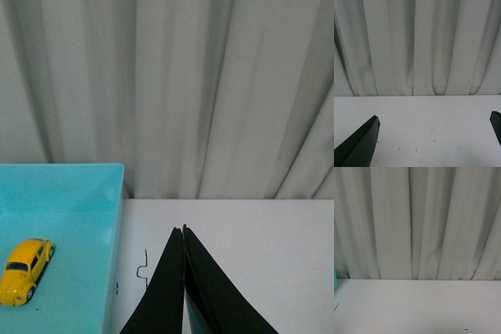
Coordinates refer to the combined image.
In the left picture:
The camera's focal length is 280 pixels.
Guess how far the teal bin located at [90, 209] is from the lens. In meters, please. 0.49 m
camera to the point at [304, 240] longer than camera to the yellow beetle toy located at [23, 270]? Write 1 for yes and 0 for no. 1
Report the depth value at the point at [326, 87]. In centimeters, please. 46 cm
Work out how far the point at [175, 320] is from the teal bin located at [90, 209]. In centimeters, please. 45 cm
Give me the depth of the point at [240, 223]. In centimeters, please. 50 cm
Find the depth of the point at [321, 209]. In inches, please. 22 in
